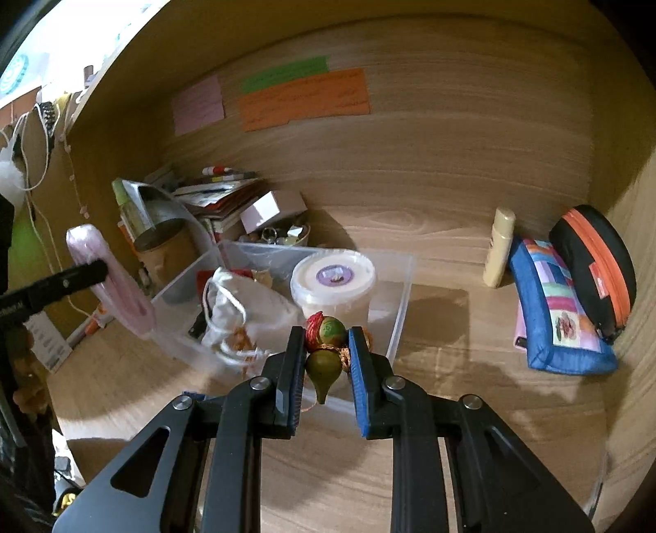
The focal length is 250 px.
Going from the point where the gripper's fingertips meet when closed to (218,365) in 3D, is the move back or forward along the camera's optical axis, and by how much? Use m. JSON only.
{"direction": "forward", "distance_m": 0.065}

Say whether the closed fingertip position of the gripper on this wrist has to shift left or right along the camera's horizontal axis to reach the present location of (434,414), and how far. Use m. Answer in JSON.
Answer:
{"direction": "right", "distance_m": 0.033}

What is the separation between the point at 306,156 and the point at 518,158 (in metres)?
0.29

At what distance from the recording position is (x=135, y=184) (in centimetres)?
24.2

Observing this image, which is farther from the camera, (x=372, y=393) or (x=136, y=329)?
(x=136, y=329)

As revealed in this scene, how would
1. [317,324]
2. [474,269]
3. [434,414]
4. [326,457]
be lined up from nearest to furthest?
[434,414] < [317,324] < [326,457] < [474,269]

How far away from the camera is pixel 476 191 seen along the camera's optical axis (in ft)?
0.89

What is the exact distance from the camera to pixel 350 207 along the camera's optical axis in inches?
14.30

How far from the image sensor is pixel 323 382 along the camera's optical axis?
10.2 centimetres

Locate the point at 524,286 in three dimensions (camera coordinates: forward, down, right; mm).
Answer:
(207, 14, 212)

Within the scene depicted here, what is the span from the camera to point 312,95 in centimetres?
28.2

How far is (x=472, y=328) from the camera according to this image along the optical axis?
0.794 ft

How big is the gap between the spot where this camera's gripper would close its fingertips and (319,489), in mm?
128

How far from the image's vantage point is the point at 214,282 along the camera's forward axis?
187 mm

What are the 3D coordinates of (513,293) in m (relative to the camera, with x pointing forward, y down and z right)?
(0.266, 0.028, 0.251)

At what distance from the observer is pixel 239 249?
329 mm

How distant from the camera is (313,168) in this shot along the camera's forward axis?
350 millimetres

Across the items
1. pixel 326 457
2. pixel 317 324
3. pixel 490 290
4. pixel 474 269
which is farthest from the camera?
pixel 474 269

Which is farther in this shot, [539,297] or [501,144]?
[501,144]

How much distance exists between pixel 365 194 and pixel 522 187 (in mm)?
222

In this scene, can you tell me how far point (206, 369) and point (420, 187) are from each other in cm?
33.9

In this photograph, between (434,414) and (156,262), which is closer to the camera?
(434,414)

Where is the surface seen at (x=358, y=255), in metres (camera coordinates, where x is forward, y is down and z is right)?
(0.213, -0.015, 0.029)

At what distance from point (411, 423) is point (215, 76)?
48.6 centimetres

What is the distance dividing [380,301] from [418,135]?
213 mm

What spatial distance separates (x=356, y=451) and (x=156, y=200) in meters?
0.44

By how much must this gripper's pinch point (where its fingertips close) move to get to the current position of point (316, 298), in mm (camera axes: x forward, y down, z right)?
(49, -18, -6)
